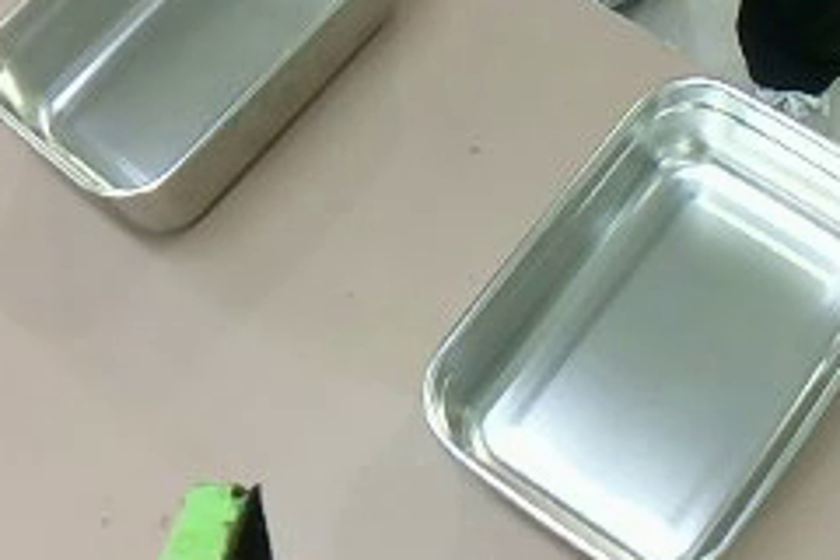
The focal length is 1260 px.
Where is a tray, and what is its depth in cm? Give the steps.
Pixel: (663, 341)
Endpoints: (538, 515), (807, 131)
Apparent size = √((807 - 538)² + (515 - 131)²) = 469 px
True size ≈ 18.6 cm
Depth = focal length × true size / apparent size = 1260 × 18.6 / 469 = 50.0 cm
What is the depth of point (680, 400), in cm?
50.5
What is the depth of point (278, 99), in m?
0.54
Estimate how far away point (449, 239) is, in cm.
54.0
